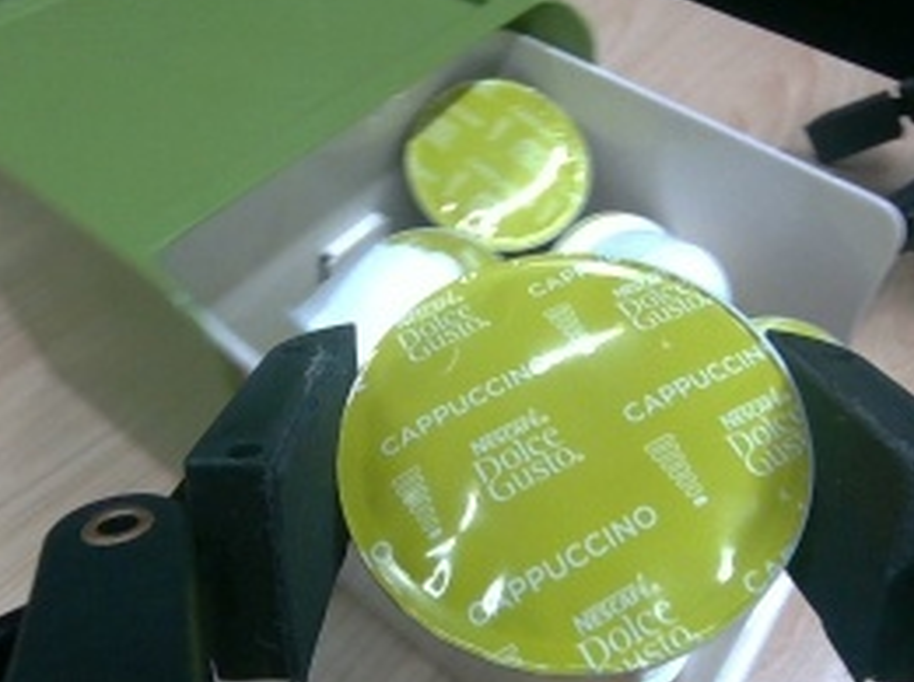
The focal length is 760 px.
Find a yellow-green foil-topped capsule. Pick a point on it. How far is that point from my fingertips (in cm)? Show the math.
Where the fingertips would meet: pixel (551, 414), depth ~ 11.4 cm
Yellow-green foil-topped capsule: pixel (576, 452), depth ~ 7.8 cm
Forward = object depth - fingertip depth = 7.8 - 11.4 = -3.6 cm
Right of the fingertips ~ -0.1 cm
Down from the fingertips ~ 0.2 cm
Straight-line distance = sqrt(forward**2 + right**2 + down**2) = sqrt((-3.6)**2 + (-0.1)**2 + 0.2**2) = 3.6 cm
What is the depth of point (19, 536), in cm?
24.4
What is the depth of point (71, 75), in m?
0.187
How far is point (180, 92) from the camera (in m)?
0.183
